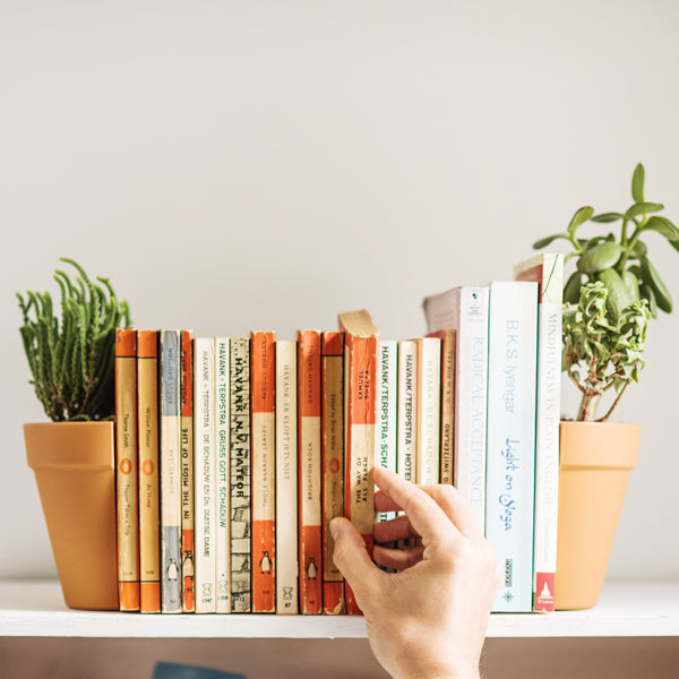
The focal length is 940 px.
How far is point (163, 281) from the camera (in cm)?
75.9
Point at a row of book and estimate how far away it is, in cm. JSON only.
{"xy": [324, 441], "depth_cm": 59.8}
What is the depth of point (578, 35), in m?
0.78
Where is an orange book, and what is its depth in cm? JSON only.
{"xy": [360, 427], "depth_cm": 58.2}
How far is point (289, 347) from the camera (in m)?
0.60
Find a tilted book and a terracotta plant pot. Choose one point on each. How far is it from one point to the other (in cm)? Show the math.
Tilted book: at (546, 420), depth ~ 60.4 cm
Terracotta plant pot: at (78, 506), depth ~ 59.8 cm
Offset in the image plane ~ 30.3 cm
Depth offset = 60.4 - 59.8 = 0.6 cm
Distance = sqrt(offset in the image plane**2 + depth offset**2) = sqrt(30.3**2 + 0.6**2) = 30.3 cm
